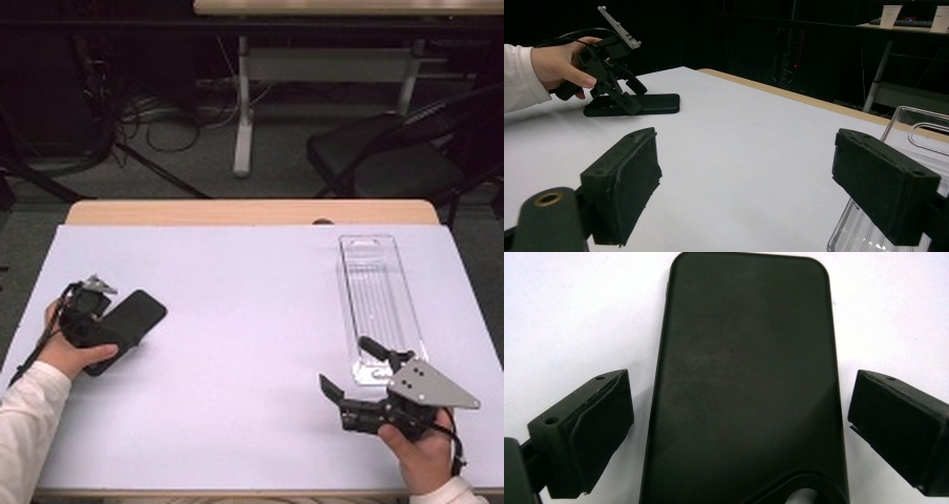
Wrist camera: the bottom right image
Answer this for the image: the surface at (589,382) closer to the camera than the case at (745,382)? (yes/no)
yes

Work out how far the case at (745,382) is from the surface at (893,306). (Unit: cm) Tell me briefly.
A string stretched from the case at (745,382) to the surface at (893,306) would measure 9.2 cm.

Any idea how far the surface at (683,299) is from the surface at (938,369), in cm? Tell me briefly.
The distance of the surface at (683,299) from the surface at (938,369) is about 12.8 cm.

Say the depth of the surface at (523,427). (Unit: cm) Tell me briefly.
The distance from the camera to the surface at (523,427) is 9.6 cm.

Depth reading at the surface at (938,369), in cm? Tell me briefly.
The surface at (938,369) appears at a camera distance of 11.0 cm.

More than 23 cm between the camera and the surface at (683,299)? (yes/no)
no

